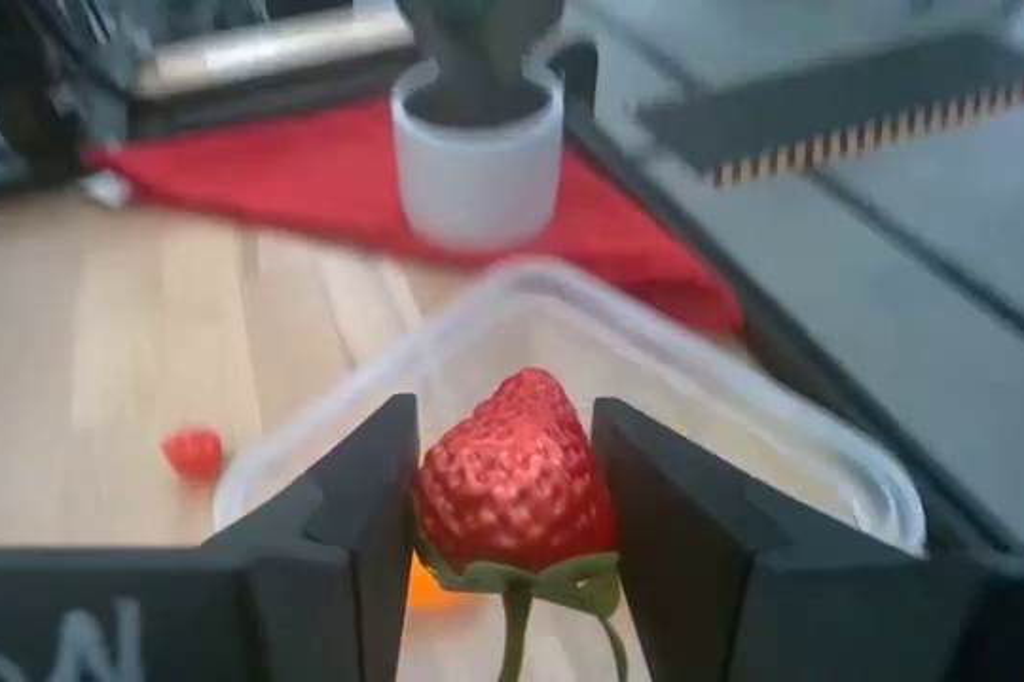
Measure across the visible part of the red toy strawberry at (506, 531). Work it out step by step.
Actual size ≈ 2.8 cm
Opposite edges: (420, 541), (614, 519)
Size in pixels = sqrt((614 - 420)^2 + (541 - 519)^2) = 195 px
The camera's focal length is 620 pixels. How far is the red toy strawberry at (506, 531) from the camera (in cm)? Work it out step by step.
Distance = focal length * actual size / size in pixels = 620 * 2.8 / 195 = 8.9 cm
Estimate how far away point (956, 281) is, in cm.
143.5
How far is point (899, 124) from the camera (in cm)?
188.7
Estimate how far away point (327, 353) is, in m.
0.329
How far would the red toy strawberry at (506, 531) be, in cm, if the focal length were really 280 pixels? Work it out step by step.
Distance = focal length * actual size / size in pixels = 280 * 2.8 / 195 = 4.0 cm
